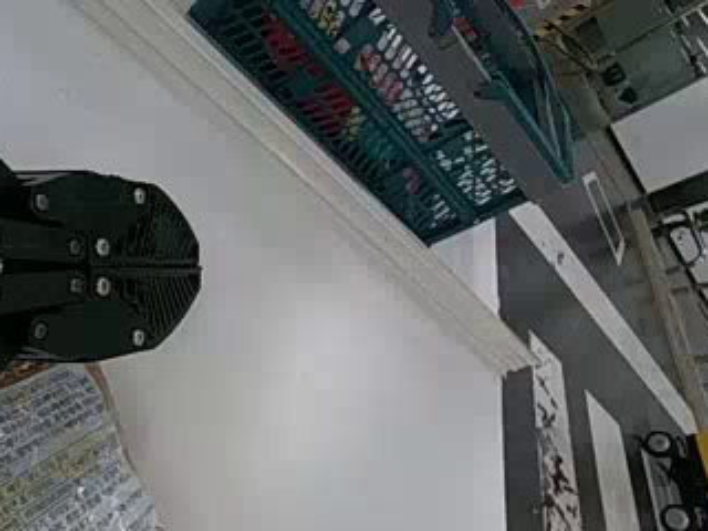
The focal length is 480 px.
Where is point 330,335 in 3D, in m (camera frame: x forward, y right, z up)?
(0.348, -0.017, -0.050)

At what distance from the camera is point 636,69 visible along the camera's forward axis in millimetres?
7548

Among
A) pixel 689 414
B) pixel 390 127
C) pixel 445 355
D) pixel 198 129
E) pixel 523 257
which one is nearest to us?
pixel 198 129

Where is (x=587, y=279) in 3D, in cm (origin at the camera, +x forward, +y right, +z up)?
(407.1, 197.2, -12.3)

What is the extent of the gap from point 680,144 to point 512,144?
943.7 centimetres

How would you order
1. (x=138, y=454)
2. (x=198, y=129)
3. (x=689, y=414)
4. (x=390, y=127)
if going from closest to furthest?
(x=138, y=454) → (x=198, y=129) → (x=390, y=127) → (x=689, y=414)

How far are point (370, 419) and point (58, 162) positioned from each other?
0.837 ft

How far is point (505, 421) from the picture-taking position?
2105mm

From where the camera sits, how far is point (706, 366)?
6.08 metres

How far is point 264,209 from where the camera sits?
0.34m

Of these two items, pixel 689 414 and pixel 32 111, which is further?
pixel 689 414

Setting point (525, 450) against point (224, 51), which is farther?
point (525, 450)

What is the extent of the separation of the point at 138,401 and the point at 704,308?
29.628 ft

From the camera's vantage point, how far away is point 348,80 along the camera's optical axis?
0.37m

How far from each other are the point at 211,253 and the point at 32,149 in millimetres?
106

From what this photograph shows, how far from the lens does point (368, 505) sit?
0.32 metres

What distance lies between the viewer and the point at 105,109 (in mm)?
272

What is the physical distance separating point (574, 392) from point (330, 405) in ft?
9.62

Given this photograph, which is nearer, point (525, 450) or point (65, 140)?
point (65, 140)

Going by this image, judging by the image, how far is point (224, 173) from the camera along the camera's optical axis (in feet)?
1.06

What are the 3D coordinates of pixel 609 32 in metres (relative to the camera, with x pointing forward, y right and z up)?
(7.193, 3.839, 3.511)

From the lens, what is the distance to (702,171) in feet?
26.95

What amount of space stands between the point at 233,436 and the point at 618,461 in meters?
3.45
